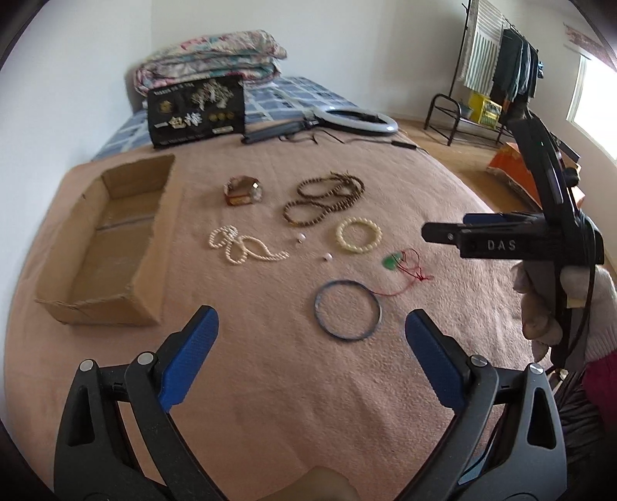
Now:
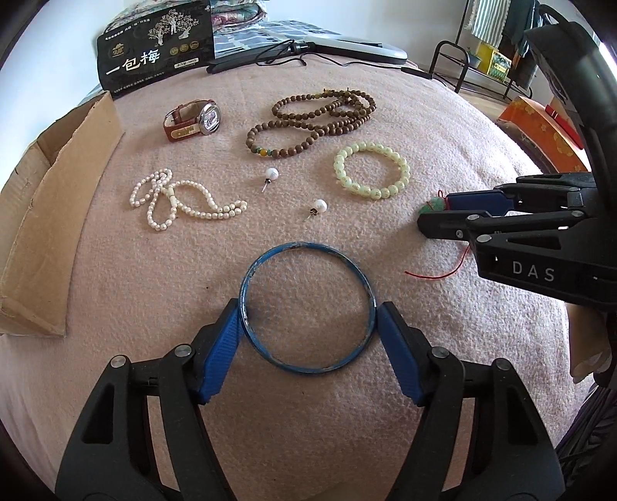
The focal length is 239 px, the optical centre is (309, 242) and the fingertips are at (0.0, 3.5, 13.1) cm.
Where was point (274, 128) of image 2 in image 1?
[299, 204]
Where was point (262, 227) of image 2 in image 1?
[297, 266]
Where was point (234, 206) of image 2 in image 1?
[281, 254]
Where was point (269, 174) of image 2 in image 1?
[300, 237]
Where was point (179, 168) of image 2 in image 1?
[240, 227]
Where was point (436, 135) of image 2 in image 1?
[406, 206]
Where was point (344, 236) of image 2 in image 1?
[341, 273]
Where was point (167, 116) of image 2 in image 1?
[225, 186]
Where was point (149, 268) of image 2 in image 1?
[232, 285]
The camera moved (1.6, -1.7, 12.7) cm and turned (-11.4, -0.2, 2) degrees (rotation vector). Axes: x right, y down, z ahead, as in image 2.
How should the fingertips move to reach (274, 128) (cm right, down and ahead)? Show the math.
Match in image 1: (299, 204)
Lens distortion: too large to triangulate
Estimated depth ≈ 19.9 cm
Right of the camera ≈ -3.2 cm
Down from the camera ≈ -10.4 cm
Offset = (right, down, depth) - fingertips = (-3.2, -10.4, 19.9) - (0.0, 3.5, 13.1) = (-3.2, -13.9, 6.8) cm
If I closed now, would that point be between the fingertips? no
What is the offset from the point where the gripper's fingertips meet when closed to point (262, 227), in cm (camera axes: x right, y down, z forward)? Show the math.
Match in image 1: (297, 266)
Lens distortion: small
Corrected for the turn = (297, 266) rotated by (11.4, 0.2, -2) degrees = (298, 219)
Parallax in x = 298 - 262 = 36 px
Pixels from centre = 298 - 309 = -11 px
Depth = (focal length · move right - pixels from centre · move ahead) / parallax = (239 · 1.6 - (-11) · 12.7) / 36 = (382.4 - (-139.7)) / 36 = 522.1 / 36 = 14.5 cm
Right of the camera = (x - centre x) · depth / focal length = (262 - 309) · 14.5 / 239 = -2.9 cm
Down from the camera = (y - centre y) · depth / focal length = (227 - 242) · 14.5 / 239 = -0.9 cm
Offset = (right, down, depth) - fingertips = (-2.9, -0.9, 14.5) - (0.0, 3.5, 13.1) = (-2.9, -4.4, 1.4) cm
If I closed now, would that point be between the fingertips? no
